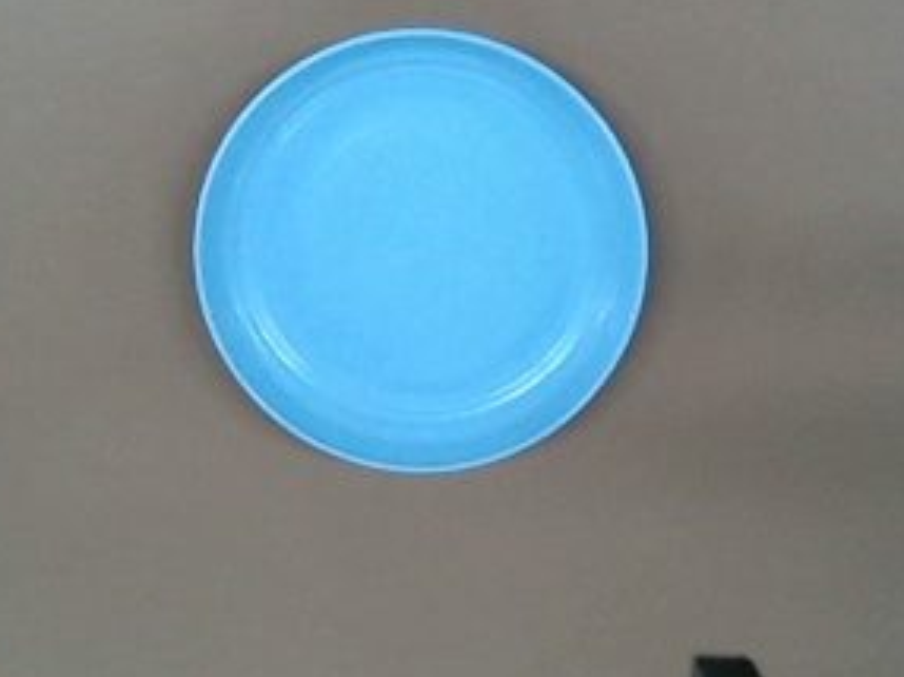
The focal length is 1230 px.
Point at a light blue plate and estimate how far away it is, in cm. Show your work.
Pixel: (421, 251)
Edges: (194, 251), (649, 251)
Span in the image = 649 - 194 = 455 px
True span ≈ 20.1 cm
Depth = focal length · true span / span in the image = 1230 · 20.1 / 455 = 54.3 cm
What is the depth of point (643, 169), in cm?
54.7
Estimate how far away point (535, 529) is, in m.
0.583
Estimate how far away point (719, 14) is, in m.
0.532
